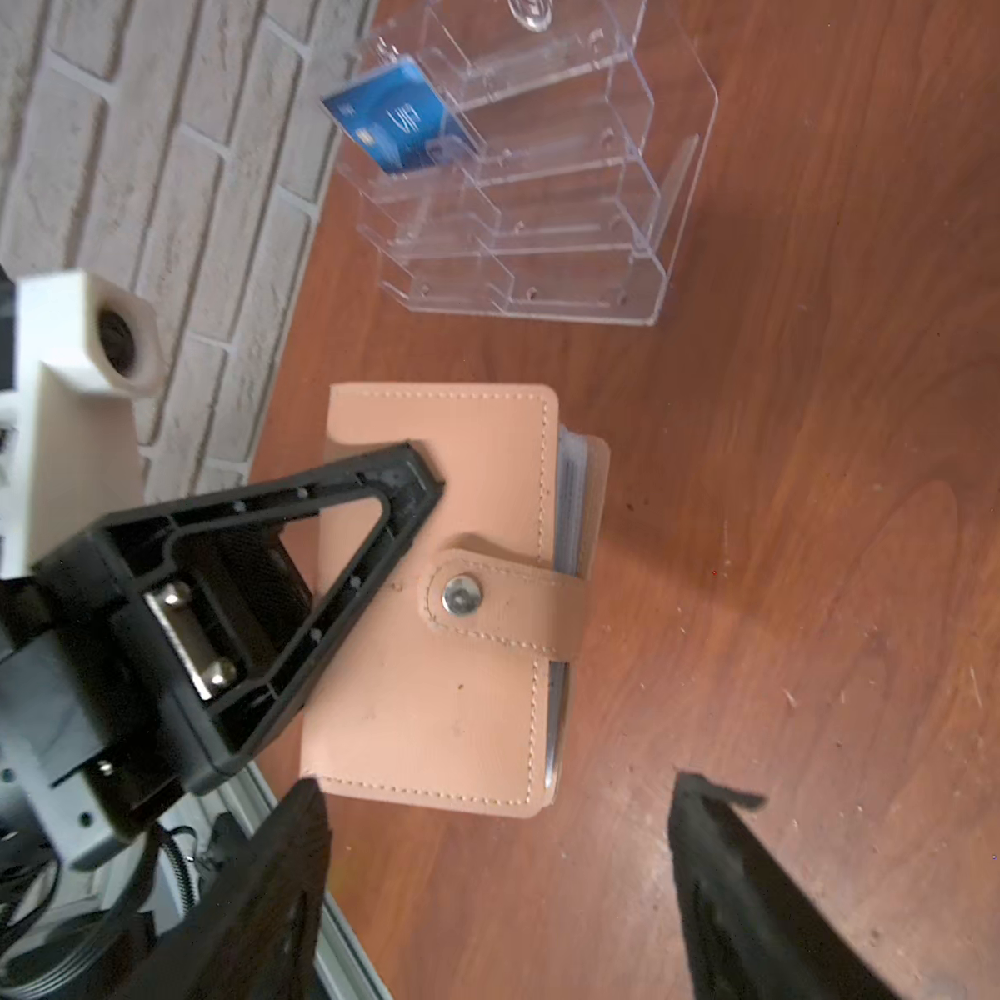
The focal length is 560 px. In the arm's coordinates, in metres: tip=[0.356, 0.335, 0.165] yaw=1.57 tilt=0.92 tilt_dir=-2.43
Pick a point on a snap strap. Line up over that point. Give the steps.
Snap strap: at (502, 597)
Going straight down, the gripper lands at: (773, 702)
Error right in the image ≈ -0.033 m
Error up in the image ≈ 0.034 m
Image right, in the arm's axes = (cos(yaw), sin(yaw)) = (cos(1.57), sin(1.57)) = (0.001, 1.000)
Image up, in the arm's axes = (-sin(yaw), cos(yaw)) = (-1.000, 0.001)
Move = error right * image right + error up * image up = -0.033 * (0.001, 1.000) + 0.034 * (-1.000, 0.001) = (-0.034, -0.033) m
Target = tip + move = (0.356, 0.335) + (-0.034, -0.033) = (0.322, 0.302) m
Distance to move = sqrt((-0.034)^2 + (-0.033)^2) = 0.047 m
Lined up already (within 0.02 m)? 0.047 >= 0.02, so no
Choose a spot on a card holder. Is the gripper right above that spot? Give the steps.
Card holder: at (440, 677)
Going straight down, the gripper lands at: (773, 702)
Error right in the image ≈ -0.051 m
Error up in the image ≈ 0.014 m
Image right, in the arm's axes = (cos(yaw), sin(yaw)) = (cos(1.57), sin(1.57)) = (0.001, 1.000)
Image up, in the arm's axes = (-sin(yaw), cos(yaw)) = (-1.000, 0.001)
Move = error right * image right + error up * image up = -0.051 * (0.001, 1.000) + 0.014 * (-1.000, 0.001) = (-0.014, -0.051) m
Target = tip + move = (0.356, 0.335) + (-0.014, -0.051) = (0.342, 0.284) m
Distance to move = sqrt((-0.014)^2 + (-0.051)^2) = 0.053 m
Lined up (within 0.02 m)? 0.053 >= 0.02, so no
